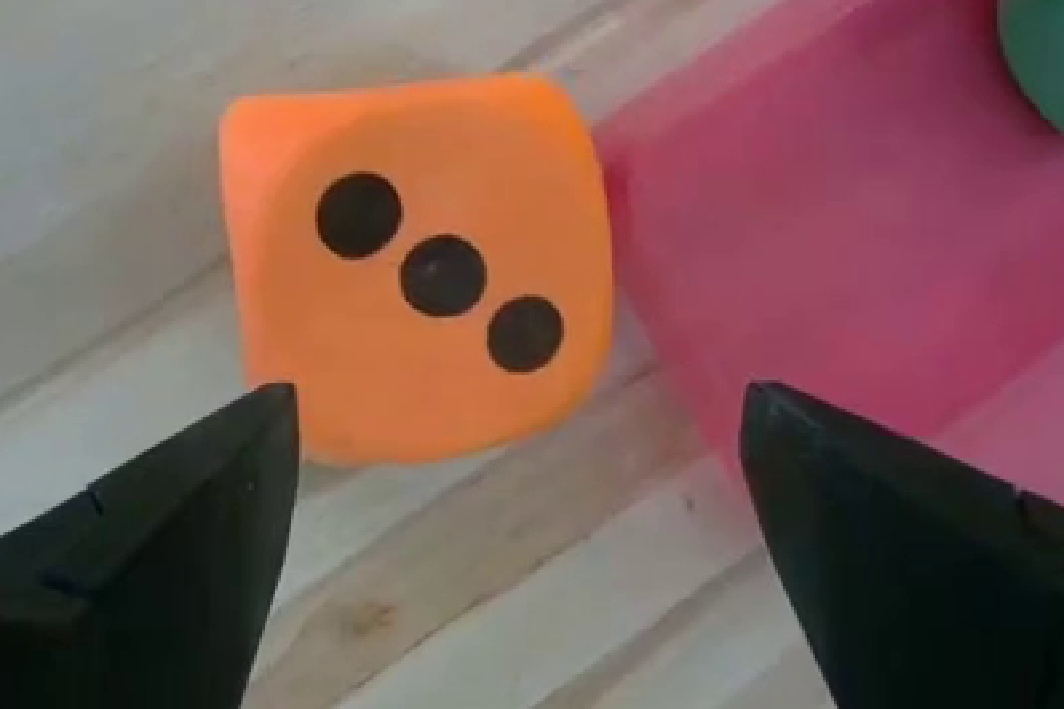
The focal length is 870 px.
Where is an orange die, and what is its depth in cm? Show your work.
Position in the image: (415, 201)
Edges: (239, 287), (606, 255)
Size in pixels = √((606 − 239)² + (287 − 255)²) = 368 px
Actual size ≈ 7.7 cm
Depth = focal length × actual size / size in pixels = 870 × 7.7 / 368 = 18.2 cm
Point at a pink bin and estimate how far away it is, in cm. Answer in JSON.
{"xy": [1019, 292], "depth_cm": 31.0}
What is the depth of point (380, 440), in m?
0.183
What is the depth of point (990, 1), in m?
0.284
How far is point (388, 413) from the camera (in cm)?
18.1
